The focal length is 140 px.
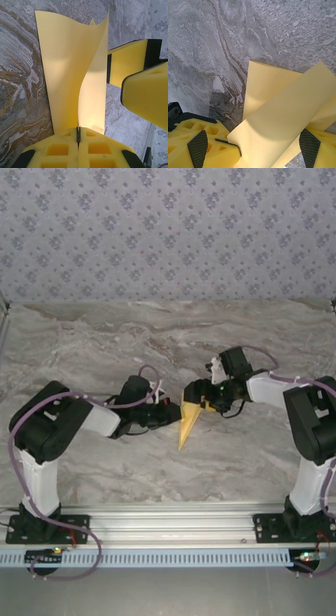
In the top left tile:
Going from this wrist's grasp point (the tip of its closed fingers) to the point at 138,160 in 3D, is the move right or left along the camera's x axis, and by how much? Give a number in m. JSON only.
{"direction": "right", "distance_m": 0.026}

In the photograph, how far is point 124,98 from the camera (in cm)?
6.7

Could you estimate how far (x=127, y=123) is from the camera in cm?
24.9

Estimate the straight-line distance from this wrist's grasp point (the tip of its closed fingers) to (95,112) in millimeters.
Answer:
31

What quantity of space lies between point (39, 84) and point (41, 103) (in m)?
0.012

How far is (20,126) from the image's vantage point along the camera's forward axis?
71 mm

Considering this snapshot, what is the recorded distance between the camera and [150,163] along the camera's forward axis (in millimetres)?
435

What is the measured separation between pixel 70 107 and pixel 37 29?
0.057 meters

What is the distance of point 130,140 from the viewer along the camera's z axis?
26.4 centimetres

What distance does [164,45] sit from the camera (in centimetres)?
53.7

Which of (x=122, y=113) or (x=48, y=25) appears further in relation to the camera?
(x=122, y=113)

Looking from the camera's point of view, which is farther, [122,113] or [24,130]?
[122,113]

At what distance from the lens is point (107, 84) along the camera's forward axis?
170 millimetres

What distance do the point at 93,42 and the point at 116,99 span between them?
102 millimetres

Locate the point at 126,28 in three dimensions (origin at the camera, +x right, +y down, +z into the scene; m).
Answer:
(0.072, -0.095, 0.240)

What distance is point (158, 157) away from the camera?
67.6cm

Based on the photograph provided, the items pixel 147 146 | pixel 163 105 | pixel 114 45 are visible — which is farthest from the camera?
pixel 147 146

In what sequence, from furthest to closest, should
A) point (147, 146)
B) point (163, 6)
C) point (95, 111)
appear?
point (163, 6) → point (147, 146) → point (95, 111)

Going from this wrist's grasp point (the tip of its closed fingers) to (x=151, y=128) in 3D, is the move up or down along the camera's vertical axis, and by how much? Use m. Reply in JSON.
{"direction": "down", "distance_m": 0.137}

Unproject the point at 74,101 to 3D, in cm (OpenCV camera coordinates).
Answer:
(-0.7, 1.3, 10.4)

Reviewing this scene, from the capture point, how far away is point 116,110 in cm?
19.8

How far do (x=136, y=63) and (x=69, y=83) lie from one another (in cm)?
7.4

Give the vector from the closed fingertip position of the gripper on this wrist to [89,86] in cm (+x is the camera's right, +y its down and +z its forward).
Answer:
(0.9, -3.3, 2.0)

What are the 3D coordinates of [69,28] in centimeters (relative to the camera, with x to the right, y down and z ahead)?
(-1.1, -4.2, 10.2)

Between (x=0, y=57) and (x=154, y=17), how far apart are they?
60.8cm

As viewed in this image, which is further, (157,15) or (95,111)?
(157,15)

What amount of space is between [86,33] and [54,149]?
0.092 metres
